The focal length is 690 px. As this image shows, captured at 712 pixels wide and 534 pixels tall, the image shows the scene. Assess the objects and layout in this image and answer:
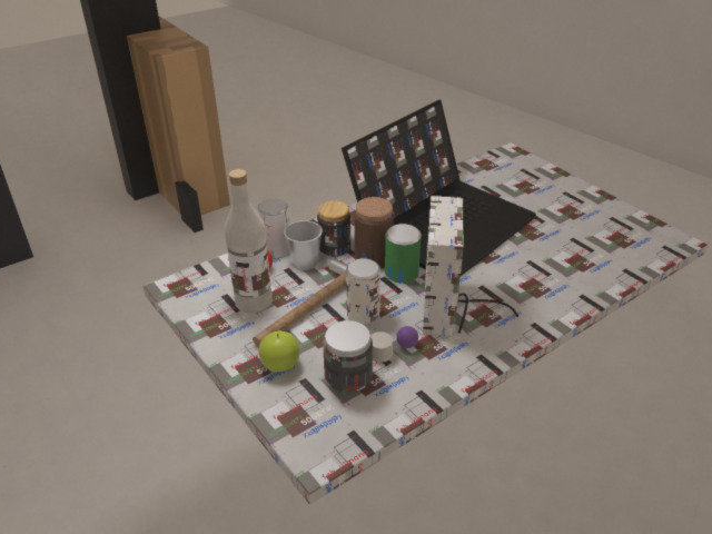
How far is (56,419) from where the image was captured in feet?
7.514

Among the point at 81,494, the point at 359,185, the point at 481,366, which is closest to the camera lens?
the point at 481,366

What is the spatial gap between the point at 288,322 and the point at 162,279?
325mm

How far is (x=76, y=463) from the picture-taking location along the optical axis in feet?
7.064

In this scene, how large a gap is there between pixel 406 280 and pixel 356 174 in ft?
0.898

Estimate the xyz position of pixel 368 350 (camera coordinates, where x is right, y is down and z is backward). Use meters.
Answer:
(0.022, 0.146, -1.200)

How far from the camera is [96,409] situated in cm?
232.1

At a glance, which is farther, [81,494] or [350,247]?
[81,494]

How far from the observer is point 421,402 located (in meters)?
1.215

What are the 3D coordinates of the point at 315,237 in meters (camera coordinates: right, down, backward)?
(-0.089, -0.065, -1.531)

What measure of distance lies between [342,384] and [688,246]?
3.017ft

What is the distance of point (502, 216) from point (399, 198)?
25.5 cm

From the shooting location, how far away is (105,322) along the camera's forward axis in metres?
2.667

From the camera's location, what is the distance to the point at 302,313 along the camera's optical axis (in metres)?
1.380

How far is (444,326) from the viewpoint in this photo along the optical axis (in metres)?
1.336

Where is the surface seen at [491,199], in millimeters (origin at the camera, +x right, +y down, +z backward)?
(342, -170, -1729)

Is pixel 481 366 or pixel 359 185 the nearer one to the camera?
pixel 481 366

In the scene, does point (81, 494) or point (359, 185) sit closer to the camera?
point (359, 185)

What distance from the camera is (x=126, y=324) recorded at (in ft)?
8.713

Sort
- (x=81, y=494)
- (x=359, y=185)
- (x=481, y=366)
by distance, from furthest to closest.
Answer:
1. (x=81, y=494)
2. (x=359, y=185)
3. (x=481, y=366)

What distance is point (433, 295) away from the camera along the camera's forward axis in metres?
1.292

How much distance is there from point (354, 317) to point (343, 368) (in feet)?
0.623

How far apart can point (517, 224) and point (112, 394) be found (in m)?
1.513
